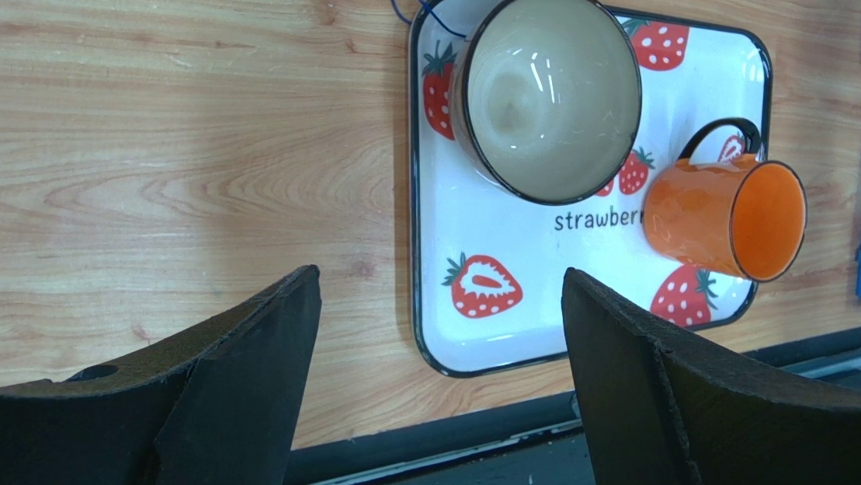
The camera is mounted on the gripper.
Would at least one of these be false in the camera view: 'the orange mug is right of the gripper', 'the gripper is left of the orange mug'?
No.

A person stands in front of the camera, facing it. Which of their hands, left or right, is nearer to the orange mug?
Left.

